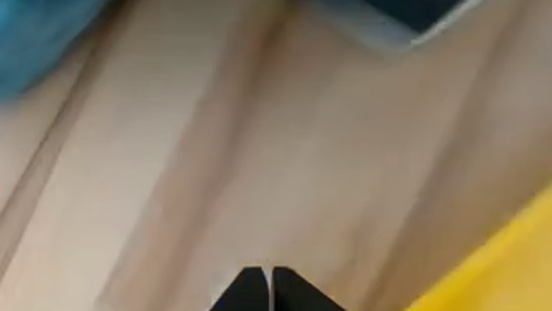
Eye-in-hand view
depth at the point at (50, 39) (centimetres) = 19.0
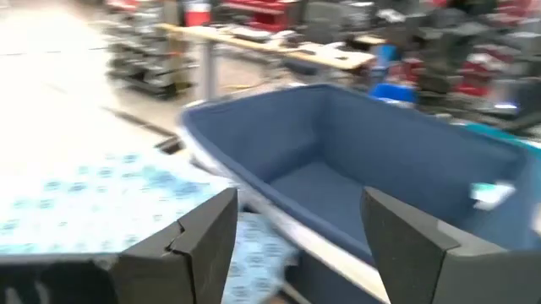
depth at the point at (79, 98) (centimetres) = 253.4
